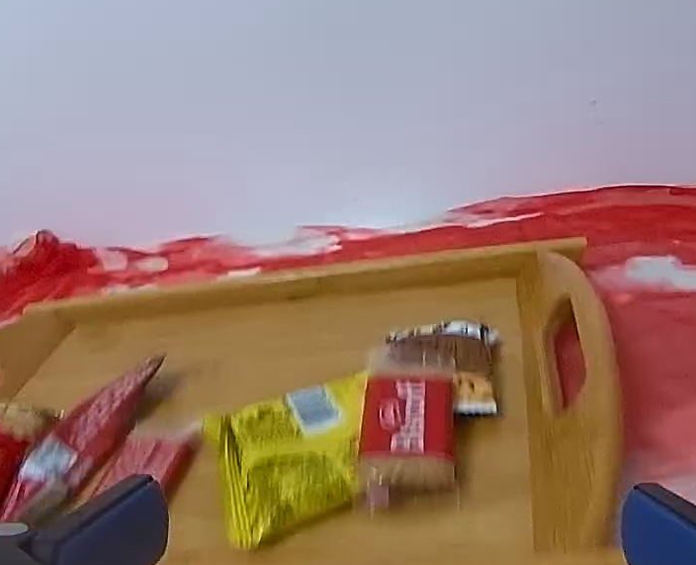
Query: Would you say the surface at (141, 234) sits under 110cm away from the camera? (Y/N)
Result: Y.
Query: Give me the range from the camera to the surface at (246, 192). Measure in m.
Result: ~0.664m.
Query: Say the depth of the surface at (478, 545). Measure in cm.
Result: ~23.7cm.
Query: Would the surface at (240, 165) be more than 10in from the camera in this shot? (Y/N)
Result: Y.
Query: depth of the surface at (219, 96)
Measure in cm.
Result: ~62.9cm.
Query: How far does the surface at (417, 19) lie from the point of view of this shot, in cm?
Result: ~57.2cm.
